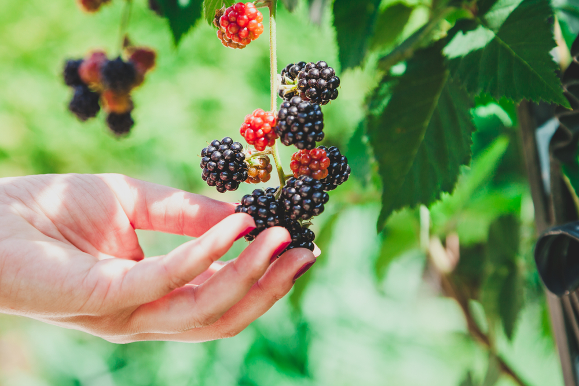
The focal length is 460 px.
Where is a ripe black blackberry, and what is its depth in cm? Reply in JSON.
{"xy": [224, 164], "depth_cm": 18.5}
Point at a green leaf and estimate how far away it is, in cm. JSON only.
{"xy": [406, 122], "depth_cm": 22.0}
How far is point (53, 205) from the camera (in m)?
0.23
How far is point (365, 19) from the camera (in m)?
0.22
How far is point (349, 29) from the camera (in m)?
0.23
